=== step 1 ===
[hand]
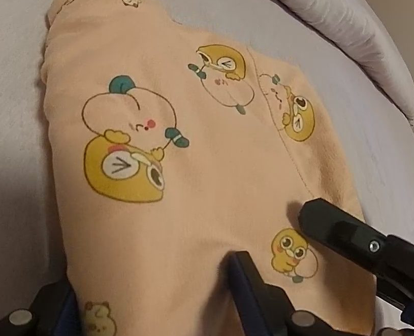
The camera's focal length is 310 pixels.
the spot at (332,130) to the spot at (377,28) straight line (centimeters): 39.3
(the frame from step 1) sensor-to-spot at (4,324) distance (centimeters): 6.2
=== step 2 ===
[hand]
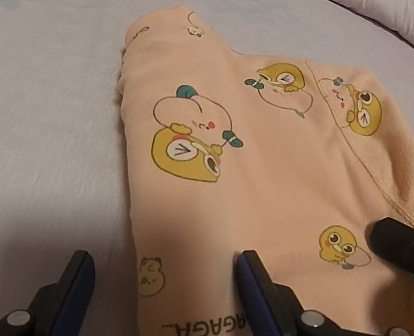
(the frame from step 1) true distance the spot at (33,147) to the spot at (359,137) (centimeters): 34.5
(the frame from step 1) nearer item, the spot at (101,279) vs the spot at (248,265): spot at (101,279)
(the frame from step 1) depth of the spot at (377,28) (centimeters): 44.3
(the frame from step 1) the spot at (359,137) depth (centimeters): 34.2
